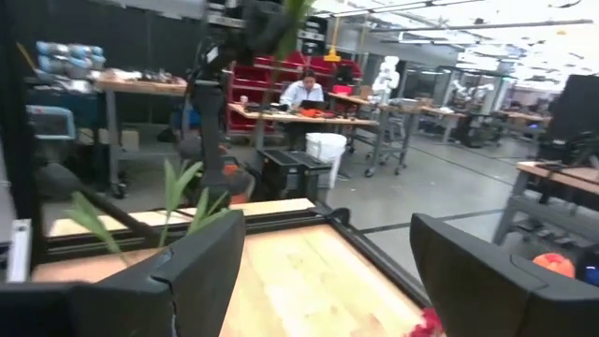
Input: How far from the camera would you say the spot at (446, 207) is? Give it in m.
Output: 3.43
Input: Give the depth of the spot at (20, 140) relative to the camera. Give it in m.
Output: 0.54
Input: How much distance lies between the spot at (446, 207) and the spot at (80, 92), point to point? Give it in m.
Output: 3.66
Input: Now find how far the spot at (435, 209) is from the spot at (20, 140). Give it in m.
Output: 3.47
